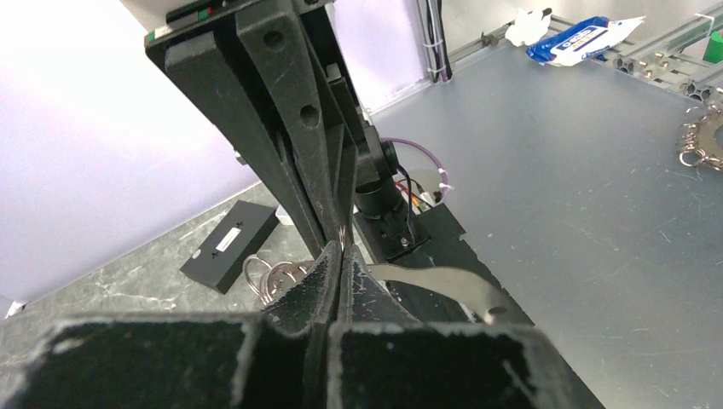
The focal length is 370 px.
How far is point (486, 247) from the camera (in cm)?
46.6
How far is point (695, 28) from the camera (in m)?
0.58
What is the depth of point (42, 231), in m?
0.70
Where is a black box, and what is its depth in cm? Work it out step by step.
Location: (237, 238)
Endpoints: (201, 283), (259, 205)
Apparent span = sqrt((259 - 201)**2 + (283 - 205)**2) = 97 px
Actual span ~ 15.7 cm
Depth = focal length * actual span / apparent span = 370 * 15.7 / 97 = 59.9 cm
